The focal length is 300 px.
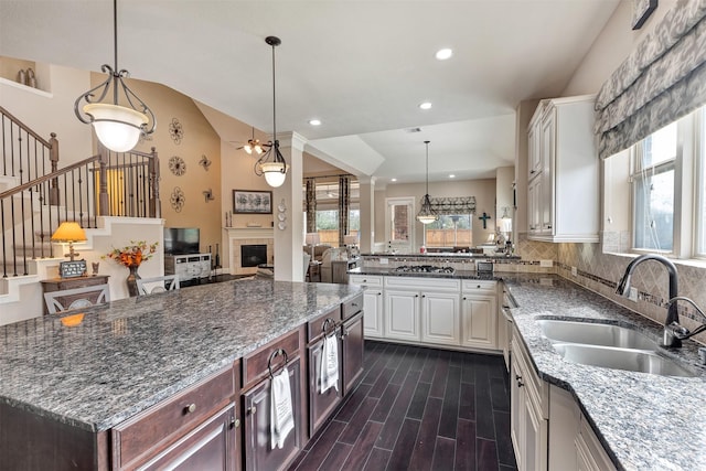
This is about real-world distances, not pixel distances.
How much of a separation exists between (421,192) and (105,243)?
26.3 feet

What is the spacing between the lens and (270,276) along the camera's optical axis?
7.20 metres

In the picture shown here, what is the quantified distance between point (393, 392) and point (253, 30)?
3.13m

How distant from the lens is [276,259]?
4.52 m

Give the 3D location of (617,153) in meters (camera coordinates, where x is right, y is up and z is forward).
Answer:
(1.74, 0.54, 1.98)

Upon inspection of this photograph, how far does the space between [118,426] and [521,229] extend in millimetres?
3744

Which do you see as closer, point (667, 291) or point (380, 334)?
point (667, 291)

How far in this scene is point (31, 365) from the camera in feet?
3.67

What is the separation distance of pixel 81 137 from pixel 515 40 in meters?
7.19

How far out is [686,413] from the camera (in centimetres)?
86

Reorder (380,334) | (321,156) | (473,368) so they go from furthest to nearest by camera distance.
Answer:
(321,156) > (380,334) > (473,368)

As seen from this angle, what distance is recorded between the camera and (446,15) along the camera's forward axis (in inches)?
79.8

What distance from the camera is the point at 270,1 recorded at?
1.91 meters

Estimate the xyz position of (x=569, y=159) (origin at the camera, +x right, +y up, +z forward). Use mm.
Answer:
(1603, 563, 2227)

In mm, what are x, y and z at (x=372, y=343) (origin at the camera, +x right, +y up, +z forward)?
(248, -1390, 3871)

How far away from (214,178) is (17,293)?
673 centimetres

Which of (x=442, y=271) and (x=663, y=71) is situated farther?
(x=442, y=271)

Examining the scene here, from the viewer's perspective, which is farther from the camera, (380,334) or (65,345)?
(380,334)

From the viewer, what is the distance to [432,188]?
9633 mm

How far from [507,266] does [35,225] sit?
6.42 m

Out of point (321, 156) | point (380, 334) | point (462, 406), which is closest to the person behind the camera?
point (462, 406)

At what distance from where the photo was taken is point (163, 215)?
8156 millimetres

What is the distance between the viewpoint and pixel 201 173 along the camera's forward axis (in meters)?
9.20
